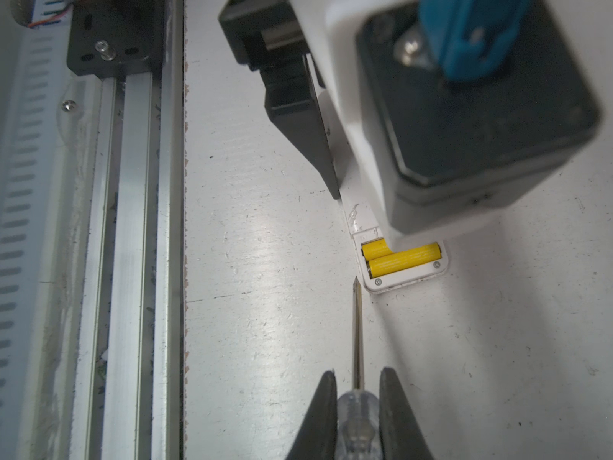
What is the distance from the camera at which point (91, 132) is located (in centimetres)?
23.9

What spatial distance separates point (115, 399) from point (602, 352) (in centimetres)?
29.6

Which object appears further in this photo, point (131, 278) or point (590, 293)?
point (131, 278)

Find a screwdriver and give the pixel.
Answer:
[357, 331]

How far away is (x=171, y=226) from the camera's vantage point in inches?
7.99

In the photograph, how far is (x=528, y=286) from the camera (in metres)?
0.141

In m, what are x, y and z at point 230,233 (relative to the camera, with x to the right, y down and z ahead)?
(-0.052, 0.003, 0.191)

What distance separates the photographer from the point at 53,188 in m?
0.228

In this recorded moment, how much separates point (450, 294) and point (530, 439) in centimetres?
8.4

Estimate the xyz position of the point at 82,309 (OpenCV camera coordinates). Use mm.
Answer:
(-146, 50, 194)

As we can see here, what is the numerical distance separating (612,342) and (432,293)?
0.109 meters

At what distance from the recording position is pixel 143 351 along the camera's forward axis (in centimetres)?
17.9

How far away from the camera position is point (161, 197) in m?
0.212

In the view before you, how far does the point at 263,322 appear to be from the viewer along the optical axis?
16.8 centimetres

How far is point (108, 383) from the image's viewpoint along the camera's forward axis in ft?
0.581

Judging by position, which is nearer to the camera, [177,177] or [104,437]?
[104,437]

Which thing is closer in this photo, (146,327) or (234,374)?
(234,374)

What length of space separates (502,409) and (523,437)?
0.016 meters
